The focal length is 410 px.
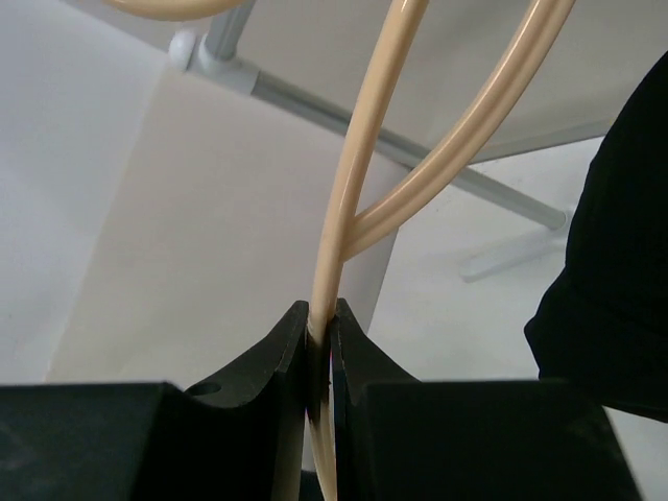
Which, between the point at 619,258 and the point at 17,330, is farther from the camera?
the point at 17,330

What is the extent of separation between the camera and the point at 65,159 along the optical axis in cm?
72.3

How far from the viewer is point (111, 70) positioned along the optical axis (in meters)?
0.75

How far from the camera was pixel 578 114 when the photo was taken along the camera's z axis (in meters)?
0.56

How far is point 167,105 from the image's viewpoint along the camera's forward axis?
0.75 m

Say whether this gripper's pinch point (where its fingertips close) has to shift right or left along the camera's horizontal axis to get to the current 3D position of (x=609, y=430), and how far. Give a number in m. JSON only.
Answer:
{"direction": "right", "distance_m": 0.026}

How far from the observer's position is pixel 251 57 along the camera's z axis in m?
0.71

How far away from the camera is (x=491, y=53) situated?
1.639 feet

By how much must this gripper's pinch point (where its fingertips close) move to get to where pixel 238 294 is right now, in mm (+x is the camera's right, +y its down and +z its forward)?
(-191, 64, 682)

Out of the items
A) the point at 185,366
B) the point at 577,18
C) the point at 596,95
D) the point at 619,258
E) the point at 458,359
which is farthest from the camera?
the point at 185,366

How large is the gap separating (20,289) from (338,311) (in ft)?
2.58

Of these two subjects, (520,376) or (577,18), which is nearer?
(577,18)

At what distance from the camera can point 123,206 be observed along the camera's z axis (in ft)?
2.40

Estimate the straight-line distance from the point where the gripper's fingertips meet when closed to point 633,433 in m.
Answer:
0.42

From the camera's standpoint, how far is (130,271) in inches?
29.28

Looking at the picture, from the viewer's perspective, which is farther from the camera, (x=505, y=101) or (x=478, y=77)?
(x=478, y=77)

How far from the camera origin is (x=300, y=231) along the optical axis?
0.88 meters

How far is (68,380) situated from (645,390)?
0.82 metres

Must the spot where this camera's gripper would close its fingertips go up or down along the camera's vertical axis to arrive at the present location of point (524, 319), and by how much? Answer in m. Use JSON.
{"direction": "down", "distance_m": 0.070}

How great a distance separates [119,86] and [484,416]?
0.90 m

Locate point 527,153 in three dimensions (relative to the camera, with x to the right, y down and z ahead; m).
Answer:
(0.303, -0.158, 0.650)

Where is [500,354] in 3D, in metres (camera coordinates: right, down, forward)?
(0.227, 0.139, 0.567)

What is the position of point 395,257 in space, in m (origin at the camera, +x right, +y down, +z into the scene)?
(0.125, 0.008, 0.878)

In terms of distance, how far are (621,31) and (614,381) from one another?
0.37m

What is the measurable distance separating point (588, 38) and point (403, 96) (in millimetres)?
293

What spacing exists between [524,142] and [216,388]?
0.70 metres

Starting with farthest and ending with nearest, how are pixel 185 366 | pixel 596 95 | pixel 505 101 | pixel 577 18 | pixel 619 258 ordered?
1. pixel 185 366
2. pixel 596 95
3. pixel 577 18
4. pixel 619 258
5. pixel 505 101
